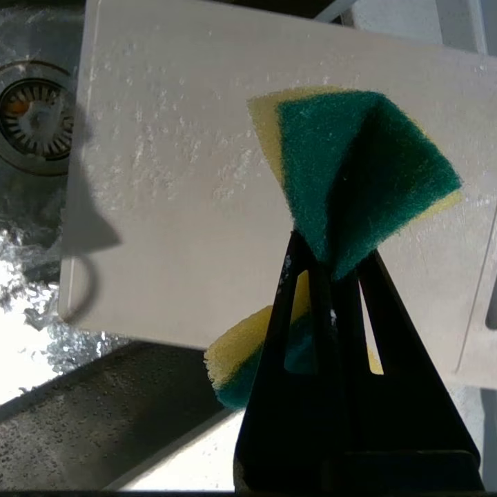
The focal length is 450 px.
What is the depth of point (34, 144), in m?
0.469
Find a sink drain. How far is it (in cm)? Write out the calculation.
Position in the image: (27, 92)
Edge pixels: (25, 61), (25, 171)
Size in pixels = 171 − 61 = 110 px
True size ≈ 11.6 cm
Depth = focal length × true size / size in pixels = 450 × 11.6 / 110 = 47.5 cm
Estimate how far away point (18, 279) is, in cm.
44.6
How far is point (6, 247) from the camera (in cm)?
44.4
